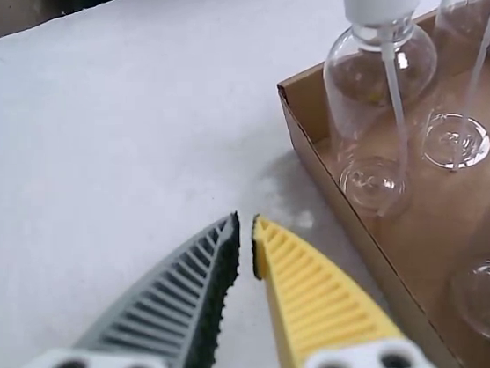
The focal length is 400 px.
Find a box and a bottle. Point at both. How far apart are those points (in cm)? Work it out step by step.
Box: pixel (409, 252), depth ≈ 19.9 cm
Bottle: pixel (380, 64), depth ≈ 14.0 cm
Offset in the image plane ≈ 8.5 cm
Depth offset = 19.9 - 14.0 = 5.9 cm
Total distance = √(offset in the image plane² + depth offset²) = √(8.5² + 5.9²) = 10.3 cm
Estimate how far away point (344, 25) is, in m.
0.306
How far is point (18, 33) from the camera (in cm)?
39.4
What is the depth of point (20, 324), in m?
0.208
